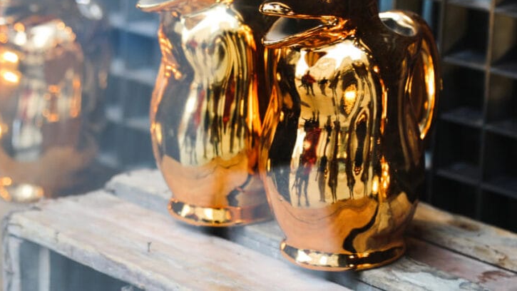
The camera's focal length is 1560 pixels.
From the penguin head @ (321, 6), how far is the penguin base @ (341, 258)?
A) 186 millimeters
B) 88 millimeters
A)
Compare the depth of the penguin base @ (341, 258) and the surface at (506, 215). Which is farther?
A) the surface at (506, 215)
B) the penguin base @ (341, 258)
A)
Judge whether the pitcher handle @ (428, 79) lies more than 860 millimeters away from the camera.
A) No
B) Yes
B)
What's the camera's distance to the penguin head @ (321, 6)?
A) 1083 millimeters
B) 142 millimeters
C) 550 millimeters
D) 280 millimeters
A)
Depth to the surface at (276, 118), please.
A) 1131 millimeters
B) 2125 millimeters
A)
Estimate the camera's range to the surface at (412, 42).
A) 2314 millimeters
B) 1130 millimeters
B)
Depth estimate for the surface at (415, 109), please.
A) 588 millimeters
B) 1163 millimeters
B)
